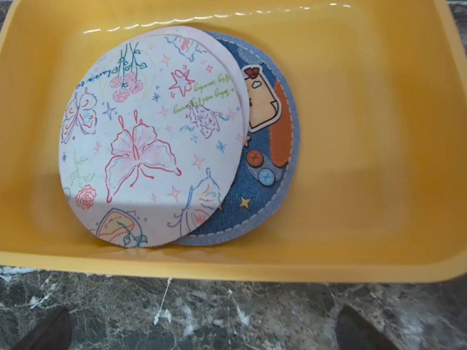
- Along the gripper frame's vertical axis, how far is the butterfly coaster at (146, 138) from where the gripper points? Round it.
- 2 centimeters down
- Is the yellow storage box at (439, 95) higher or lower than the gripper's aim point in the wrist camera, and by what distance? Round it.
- 3 centimeters up
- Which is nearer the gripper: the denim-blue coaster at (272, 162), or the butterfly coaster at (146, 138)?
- The denim-blue coaster
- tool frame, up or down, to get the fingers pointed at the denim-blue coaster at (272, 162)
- Down
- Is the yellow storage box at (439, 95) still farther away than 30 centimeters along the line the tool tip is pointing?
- No
